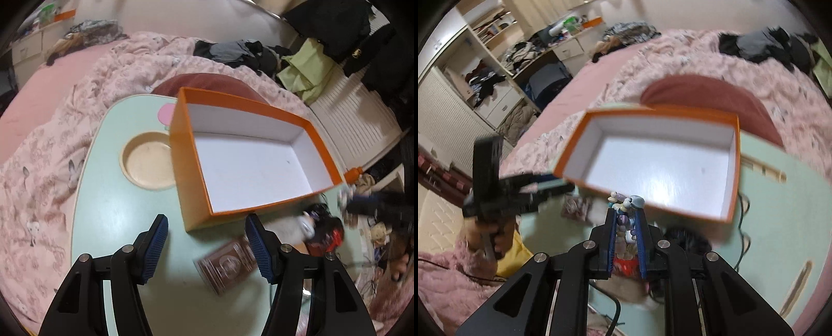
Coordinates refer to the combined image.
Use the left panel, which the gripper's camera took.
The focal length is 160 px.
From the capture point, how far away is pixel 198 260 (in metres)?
0.153

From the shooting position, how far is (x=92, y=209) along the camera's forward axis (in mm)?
138

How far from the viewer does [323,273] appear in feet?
0.168

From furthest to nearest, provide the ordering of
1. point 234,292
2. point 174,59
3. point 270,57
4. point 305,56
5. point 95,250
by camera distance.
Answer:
point 270,57 > point 305,56 > point 174,59 > point 234,292 > point 95,250

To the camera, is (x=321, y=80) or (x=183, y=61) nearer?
(x=183, y=61)

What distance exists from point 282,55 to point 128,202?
139.2 centimetres

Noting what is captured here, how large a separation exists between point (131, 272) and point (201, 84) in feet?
1.155

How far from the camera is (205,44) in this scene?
0.740m

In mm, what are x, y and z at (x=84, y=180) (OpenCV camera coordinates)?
(-145, 5, 149)

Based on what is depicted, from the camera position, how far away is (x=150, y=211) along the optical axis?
165 millimetres

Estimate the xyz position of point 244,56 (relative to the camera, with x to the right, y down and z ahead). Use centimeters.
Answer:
(23.5, -74.4, 76.6)

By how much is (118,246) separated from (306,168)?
334mm

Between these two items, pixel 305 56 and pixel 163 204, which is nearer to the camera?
pixel 163 204

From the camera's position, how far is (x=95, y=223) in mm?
133

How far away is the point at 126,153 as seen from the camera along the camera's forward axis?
0.185 m

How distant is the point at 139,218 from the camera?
6.18 inches

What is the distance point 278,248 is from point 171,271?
0.384 feet
